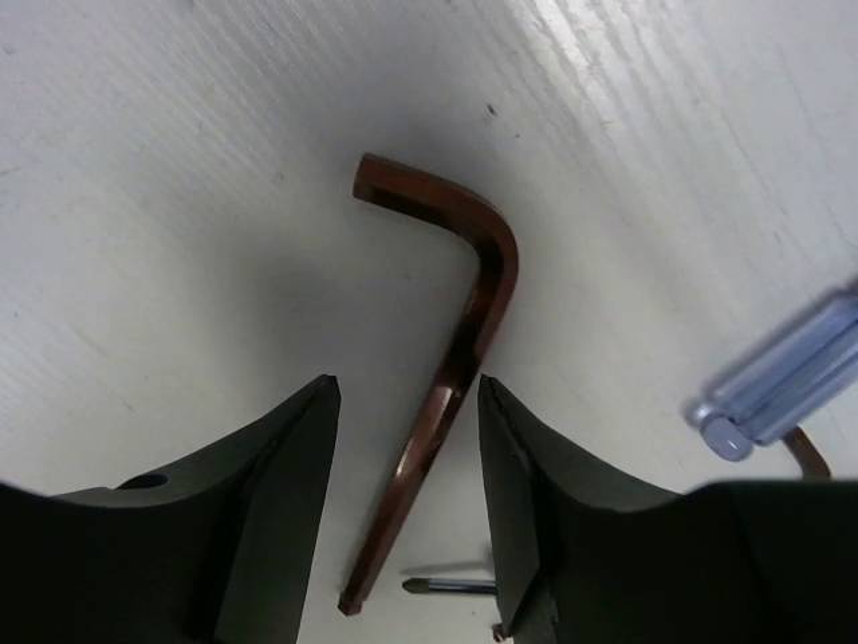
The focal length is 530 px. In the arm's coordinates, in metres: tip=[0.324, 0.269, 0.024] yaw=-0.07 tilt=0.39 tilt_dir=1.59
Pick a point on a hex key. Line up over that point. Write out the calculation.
Hex key: at (394, 187)
Spot straight below the gripper: (409, 372)
Offset right in the picture ≈ -0.002 m
Offset up in the picture ≈ 0.057 m
Picture right, in the arm's axes = (cos(yaw), sin(yaw)) = (cos(-0.07), sin(-0.07)) = (0.998, -0.070)
Picture up, in the arm's axes = (-sin(yaw), cos(yaw)) = (0.070, 0.998)
Move = offset right × picture right + offset up × picture up = -0.002 × (0.998, -0.070) + 0.057 × (0.070, 0.998) = (0.002, 0.057) m
Target = tip + move = (0.324, 0.269) + (0.002, 0.057) = (0.326, 0.326) m
Distance to move = √(0.002² + 0.057²) = 0.057 m
Lined up to begin with (within 0.02 m)? 0.057 ≥ 0.02, so no
